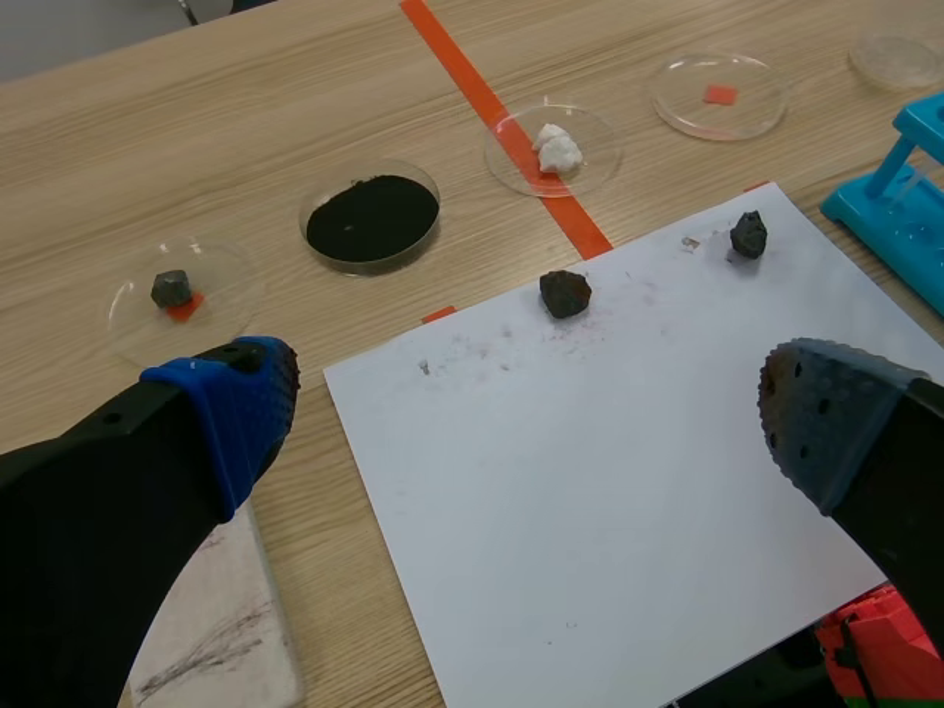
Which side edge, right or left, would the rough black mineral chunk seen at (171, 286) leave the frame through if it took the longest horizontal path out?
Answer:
right
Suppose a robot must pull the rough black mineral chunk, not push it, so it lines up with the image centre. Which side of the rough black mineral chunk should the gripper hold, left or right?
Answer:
right
